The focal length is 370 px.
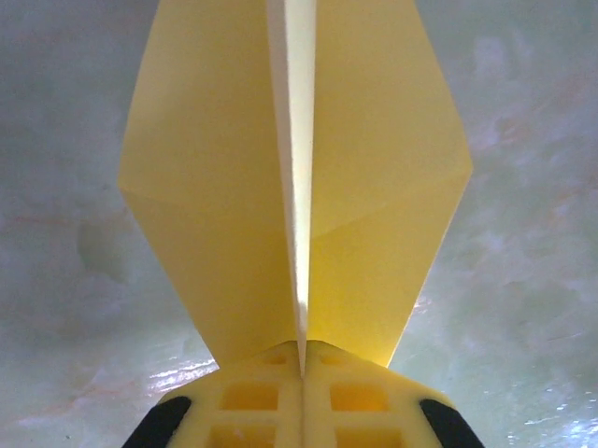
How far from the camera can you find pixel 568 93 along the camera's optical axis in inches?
5.35

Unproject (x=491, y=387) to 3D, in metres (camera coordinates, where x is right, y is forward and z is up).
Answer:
(0.080, 0.150, -0.068)

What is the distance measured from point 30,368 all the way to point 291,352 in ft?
0.285

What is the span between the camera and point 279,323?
0.089 meters

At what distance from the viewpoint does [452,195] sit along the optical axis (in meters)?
0.084

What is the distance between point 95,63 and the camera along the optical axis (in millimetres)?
102

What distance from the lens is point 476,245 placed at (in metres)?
0.138

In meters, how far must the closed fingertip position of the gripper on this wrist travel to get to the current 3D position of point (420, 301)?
0.060

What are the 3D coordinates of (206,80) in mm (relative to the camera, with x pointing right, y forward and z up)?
(-19, 76, 30)

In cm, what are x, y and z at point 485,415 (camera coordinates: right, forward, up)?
(7.8, 15.2, -8.1)

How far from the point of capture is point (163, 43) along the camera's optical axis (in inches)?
3.07

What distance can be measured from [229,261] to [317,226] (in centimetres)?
2.2

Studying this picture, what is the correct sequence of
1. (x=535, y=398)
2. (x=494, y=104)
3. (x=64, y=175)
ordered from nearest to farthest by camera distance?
(x=64, y=175)
(x=494, y=104)
(x=535, y=398)

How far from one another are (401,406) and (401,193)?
0.043 metres

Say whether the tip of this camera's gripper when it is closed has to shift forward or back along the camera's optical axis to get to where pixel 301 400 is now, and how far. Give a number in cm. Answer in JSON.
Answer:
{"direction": "back", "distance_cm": 3.1}

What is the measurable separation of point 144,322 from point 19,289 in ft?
0.119

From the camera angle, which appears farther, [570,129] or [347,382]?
[570,129]

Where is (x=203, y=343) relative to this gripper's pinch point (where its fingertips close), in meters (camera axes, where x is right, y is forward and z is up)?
(-0.033, 0.026, -0.010)

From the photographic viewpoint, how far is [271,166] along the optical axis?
0.252 feet

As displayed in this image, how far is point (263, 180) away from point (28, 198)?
74 mm

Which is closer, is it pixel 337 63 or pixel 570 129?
pixel 337 63

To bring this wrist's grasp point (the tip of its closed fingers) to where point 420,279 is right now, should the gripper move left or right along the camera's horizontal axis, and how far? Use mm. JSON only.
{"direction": "right", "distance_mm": 29}

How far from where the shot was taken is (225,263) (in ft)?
0.274

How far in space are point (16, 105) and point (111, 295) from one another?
2.34 inches

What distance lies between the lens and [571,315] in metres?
0.153

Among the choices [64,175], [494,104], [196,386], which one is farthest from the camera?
[494,104]

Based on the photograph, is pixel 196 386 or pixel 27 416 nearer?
pixel 196 386
